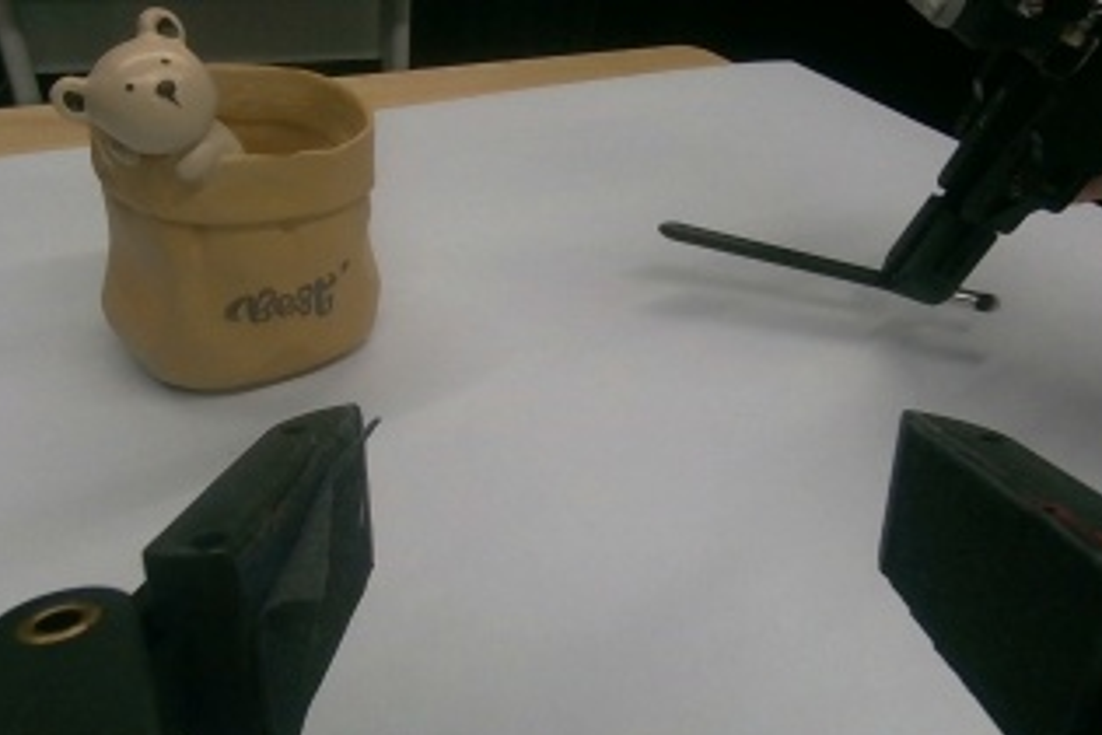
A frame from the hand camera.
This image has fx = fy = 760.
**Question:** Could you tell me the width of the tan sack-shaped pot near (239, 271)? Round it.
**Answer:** Somewhere near 7 cm.

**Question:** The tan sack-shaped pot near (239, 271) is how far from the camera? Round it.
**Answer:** Somewhere near 21 cm.

